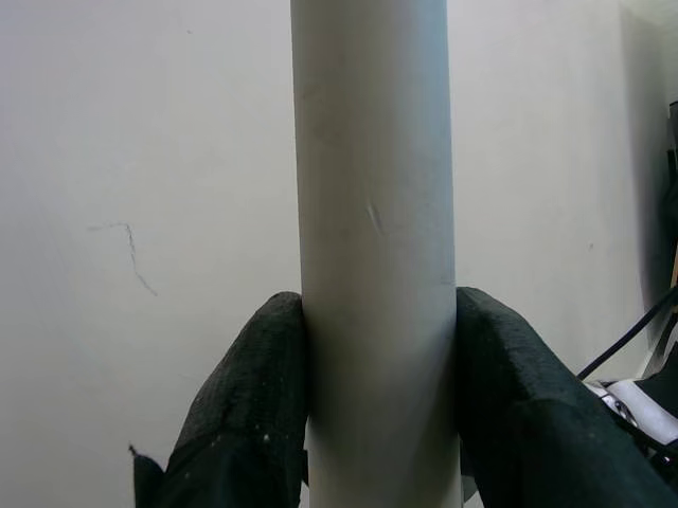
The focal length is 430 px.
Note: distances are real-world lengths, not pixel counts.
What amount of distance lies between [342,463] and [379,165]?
0.188ft

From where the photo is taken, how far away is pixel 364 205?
0.244ft

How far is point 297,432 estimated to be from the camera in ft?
0.24

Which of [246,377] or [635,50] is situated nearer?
[246,377]

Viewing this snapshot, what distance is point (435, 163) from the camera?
0.08 meters

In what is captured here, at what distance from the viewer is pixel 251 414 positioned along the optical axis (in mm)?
61

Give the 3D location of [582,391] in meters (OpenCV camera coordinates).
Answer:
(0.035, 0.020, 0.061)

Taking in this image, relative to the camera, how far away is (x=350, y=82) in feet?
0.24

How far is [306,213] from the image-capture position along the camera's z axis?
0.273ft

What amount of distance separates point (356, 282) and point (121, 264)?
403mm

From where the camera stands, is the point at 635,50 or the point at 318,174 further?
the point at 635,50

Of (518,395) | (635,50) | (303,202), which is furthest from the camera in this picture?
(635,50)

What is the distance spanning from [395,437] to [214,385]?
3.5 centimetres

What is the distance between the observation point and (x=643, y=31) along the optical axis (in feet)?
3.03

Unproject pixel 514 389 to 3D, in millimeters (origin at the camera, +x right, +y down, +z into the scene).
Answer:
(25, 20, 61)

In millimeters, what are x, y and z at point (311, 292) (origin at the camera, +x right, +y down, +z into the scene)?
(-6, 7, 83)

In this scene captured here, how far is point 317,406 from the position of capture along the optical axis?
0.08 metres

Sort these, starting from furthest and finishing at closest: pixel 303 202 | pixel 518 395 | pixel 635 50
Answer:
pixel 635 50 > pixel 303 202 > pixel 518 395

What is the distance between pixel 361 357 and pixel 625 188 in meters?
1.04

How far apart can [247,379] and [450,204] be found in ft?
0.16

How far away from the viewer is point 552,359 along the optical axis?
66mm
